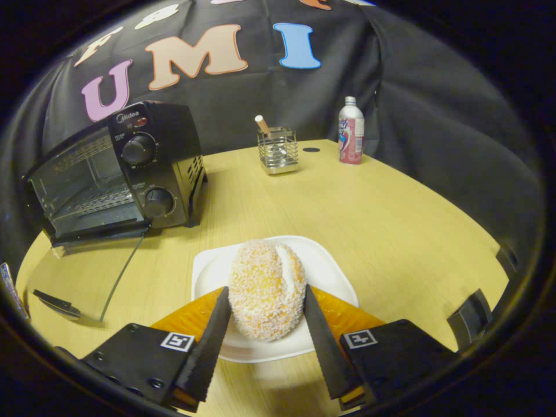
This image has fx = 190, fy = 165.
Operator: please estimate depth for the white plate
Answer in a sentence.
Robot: The depth is 17.3 centimeters.
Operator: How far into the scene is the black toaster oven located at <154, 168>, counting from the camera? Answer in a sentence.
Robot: I'd estimate 17.4 centimeters.
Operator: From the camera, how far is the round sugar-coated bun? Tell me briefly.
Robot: Roughly 11.8 centimeters from the viewpoint.
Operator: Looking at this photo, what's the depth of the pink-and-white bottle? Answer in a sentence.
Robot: That's 37.6 centimeters.
